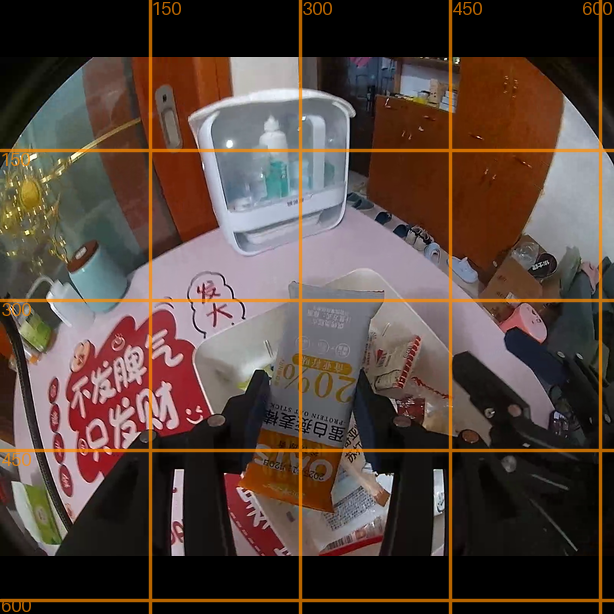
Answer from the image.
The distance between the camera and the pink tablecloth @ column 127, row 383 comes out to 29 cm.
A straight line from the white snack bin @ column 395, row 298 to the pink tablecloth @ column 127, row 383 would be 43 cm long.
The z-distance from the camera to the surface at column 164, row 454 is 6 cm.
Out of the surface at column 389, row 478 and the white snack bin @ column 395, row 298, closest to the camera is the surface at column 389, row 478.
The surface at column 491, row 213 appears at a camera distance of 108 cm.
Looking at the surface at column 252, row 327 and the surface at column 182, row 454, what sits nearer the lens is the surface at column 182, row 454.
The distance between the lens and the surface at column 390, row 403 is 9 cm.
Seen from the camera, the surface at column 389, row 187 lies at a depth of 172 cm.
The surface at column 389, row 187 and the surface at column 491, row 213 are 92 cm apart.
